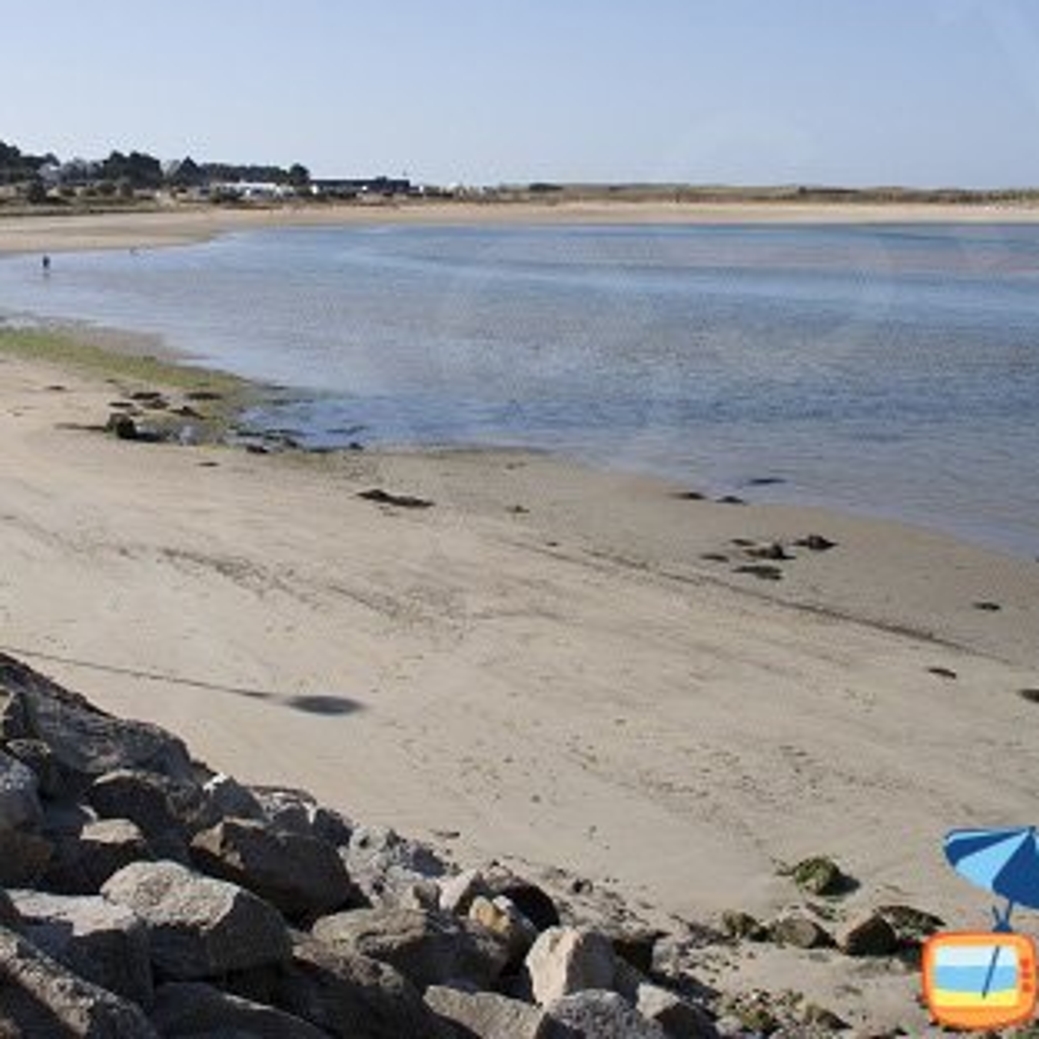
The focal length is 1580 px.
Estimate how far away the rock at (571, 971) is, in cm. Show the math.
Opposite edges: (524, 966), (619, 966)
True size ≈ 30.2 cm
Size in pixels = 619 - 524 = 95 px
Depth = focal length · true size / size in pixels = 1580 · 30.2 / 95 = 502.3 cm
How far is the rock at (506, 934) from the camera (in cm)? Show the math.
Opposite edges: (474, 897), (527, 954)
True size ≈ 26.3 cm
Size in pixels = √((527 - 474)² + (954 - 897)²) = 78 px
Depth = focal length · true size / size in pixels = 1580 · 26.3 / 78 = 532.7 cm
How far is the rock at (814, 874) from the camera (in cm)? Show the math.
Opposite edges: (781, 870), (856, 885)
True size ≈ 35.0 cm
Size in pixels = √((856 - 781)² + (885 - 870)²) = 76 px
Depth = focal length · true size / size in pixels = 1580 · 35.0 / 76 = 727.6 cm
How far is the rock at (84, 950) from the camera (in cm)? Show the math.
Opposite edges: (12, 899), (151, 966)
True size ≈ 37.8 cm
Size in pixels = √((151 - 12)² + (966 - 899)²) = 154 px
Depth = focal length · true size / size in pixels = 1580 · 37.8 / 154 = 387.8 cm
